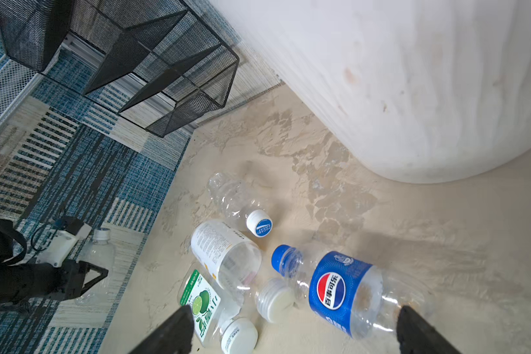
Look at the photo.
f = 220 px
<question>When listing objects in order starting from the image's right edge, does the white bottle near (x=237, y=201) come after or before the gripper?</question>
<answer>after</answer>
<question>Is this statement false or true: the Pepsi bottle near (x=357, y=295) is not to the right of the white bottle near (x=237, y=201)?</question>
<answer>false</answer>
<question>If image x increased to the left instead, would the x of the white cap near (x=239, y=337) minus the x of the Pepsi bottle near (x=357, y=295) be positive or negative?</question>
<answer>positive</answer>
